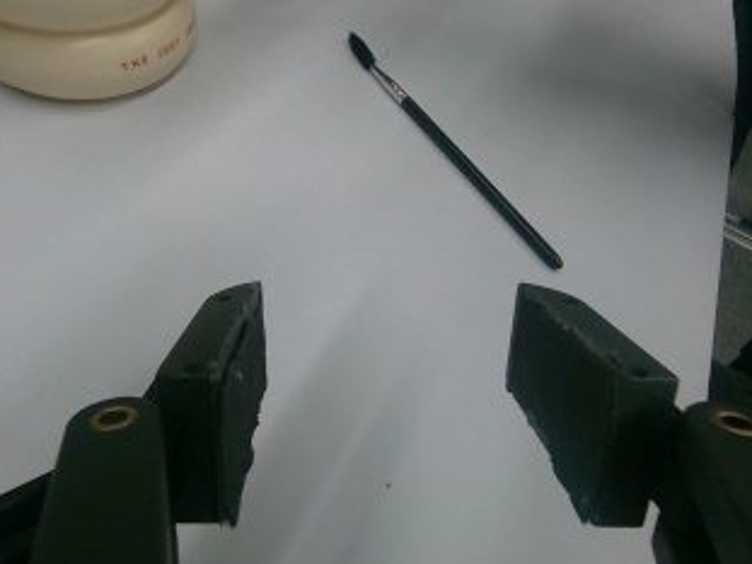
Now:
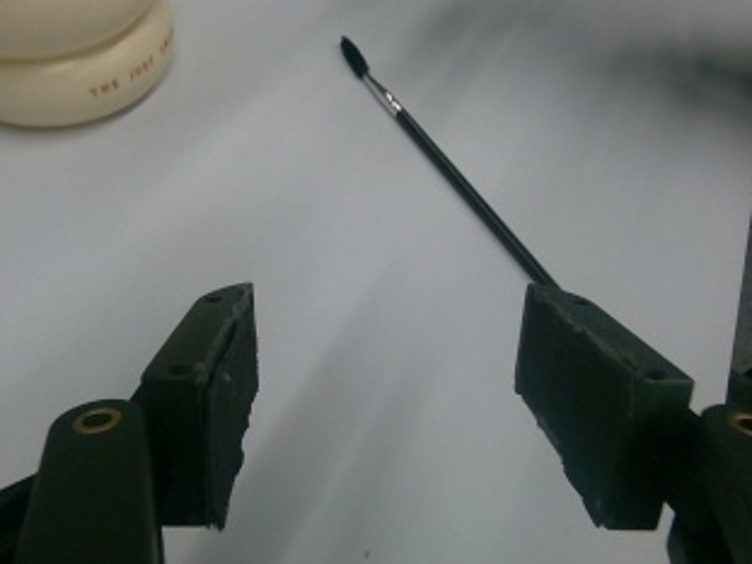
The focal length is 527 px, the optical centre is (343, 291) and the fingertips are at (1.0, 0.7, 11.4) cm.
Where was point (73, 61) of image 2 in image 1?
[104, 37]
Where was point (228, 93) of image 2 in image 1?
[245, 78]
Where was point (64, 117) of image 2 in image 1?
[90, 91]
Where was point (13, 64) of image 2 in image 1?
[47, 36]
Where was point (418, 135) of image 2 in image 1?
[423, 121]
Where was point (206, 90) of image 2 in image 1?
[224, 75]
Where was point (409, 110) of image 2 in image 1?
[414, 98]
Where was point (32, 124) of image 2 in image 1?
[60, 97]
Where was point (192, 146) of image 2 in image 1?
[211, 124]
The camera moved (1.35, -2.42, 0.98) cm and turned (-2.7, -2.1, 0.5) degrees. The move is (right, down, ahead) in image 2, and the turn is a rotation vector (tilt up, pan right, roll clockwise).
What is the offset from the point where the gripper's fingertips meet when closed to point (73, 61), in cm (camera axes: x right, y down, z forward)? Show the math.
Same point in image 1: (104, 37)
Lens distortion: small
Without the rotation = (104, 37) rotated by (2.7, 2.1, -0.5) degrees = (119, 12)
Parallax in y = 12 - 61 = -49 px
Pixels from centre = 12 - 291 = -279 px
Depth = (focal length * move down - pixels from centre * move ahead) / parallax = (527 * (-2.42) - (-279) * 0.98) / (-49) = (-1275.34 - (-273.42)) / (-49) = -1001.92 / (-49) = 20.4 cm
Right of the camera: about -10.6 cm
Down from the camera: about -9.0 cm
From the fingertips = (right, down, depth) - fingertips = (-10.6, -9.0, 20.4) - (1.0, 0.7, 11.4) = (-11.6, -9.7, 9.0) cm
If I closed now, would that point be between the fingertips? no
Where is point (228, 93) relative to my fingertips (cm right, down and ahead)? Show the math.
Same point in image 1: (245, 78)
Lens distortion: small
Without the rotation = (245, 78) rotated by (2.7, 2.1, -0.5) degrees = (261, 51)
Parallax in y = 51 - 93 = -42 px
Pixels from centre = 51 - 291 = -240 px
Depth = (focal length * move down - pixels from centre * move ahead) / parallax = (527 * (-2.42) - (-240) * 0.98) / (-42) = (-1275.34 - (-235.2)) / (-42) = -1040.14 / (-42) = 24.8 cm
Right of the camera = (x - centre x) * depth / focal length = (228 - 343) * 24.8 / 527 = -5.4 cm
Down from the camera = (y - centre y) * depth / focal length = (93 - 291) * 24.8 / 527 = -9.3 cm
From the fingertips = (right, down, depth) - fingertips = (-5.4, -9.3, 24.8) - (1.0, 0.7, 11.4) = (-6.4, -10.0, 13.4) cm
If I closed now, would that point be between the fingertips? no
